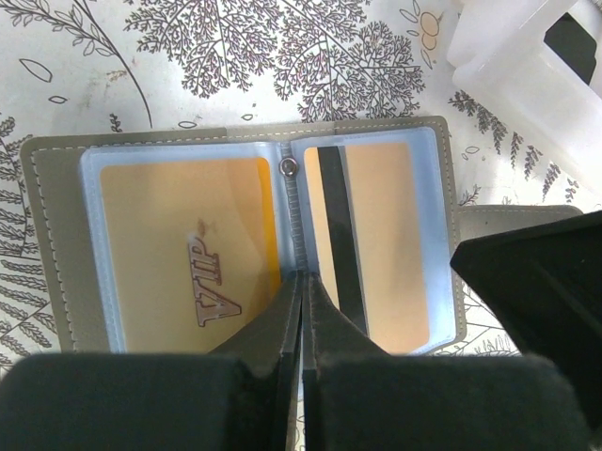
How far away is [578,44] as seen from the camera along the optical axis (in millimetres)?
216

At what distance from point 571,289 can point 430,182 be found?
68 millimetres

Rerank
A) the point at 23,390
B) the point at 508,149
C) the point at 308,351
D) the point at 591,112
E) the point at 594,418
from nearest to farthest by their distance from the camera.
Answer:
the point at 23,390
the point at 308,351
the point at 594,418
the point at 591,112
the point at 508,149

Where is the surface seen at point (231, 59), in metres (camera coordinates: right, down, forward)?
(-0.024, -0.058, 0.141)

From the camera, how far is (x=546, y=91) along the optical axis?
0.502 feet

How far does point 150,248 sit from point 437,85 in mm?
141

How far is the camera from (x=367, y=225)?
153 millimetres

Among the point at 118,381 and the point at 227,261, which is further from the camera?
the point at 227,261

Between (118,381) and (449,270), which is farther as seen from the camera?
(449,270)

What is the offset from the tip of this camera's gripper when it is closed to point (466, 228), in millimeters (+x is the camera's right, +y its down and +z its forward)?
(76, -19, 37)

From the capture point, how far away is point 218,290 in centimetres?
12.8

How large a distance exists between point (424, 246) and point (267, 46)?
0.325 feet

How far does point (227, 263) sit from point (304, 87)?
2.87 inches

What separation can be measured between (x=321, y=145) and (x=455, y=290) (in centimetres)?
9.2

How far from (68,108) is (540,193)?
22.1 centimetres

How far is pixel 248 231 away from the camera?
13.3 cm

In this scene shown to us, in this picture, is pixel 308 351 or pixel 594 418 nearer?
pixel 308 351

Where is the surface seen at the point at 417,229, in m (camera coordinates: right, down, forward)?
(0.048, 0.002, 0.165)

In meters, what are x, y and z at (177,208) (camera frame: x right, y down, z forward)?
(-0.037, -0.005, 0.121)

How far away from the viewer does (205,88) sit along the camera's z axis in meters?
0.137

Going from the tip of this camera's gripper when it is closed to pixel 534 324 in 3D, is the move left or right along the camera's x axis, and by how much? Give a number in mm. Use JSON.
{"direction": "right", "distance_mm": 74}

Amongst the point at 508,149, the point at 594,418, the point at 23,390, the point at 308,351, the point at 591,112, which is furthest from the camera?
the point at 508,149

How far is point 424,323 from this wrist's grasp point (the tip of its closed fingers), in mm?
58

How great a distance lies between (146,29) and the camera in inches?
5.08

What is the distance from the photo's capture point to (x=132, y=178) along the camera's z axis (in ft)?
0.374

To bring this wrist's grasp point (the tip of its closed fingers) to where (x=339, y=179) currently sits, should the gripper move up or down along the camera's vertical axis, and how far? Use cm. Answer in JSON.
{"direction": "up", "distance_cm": 3.7}

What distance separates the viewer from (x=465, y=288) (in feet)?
0.634
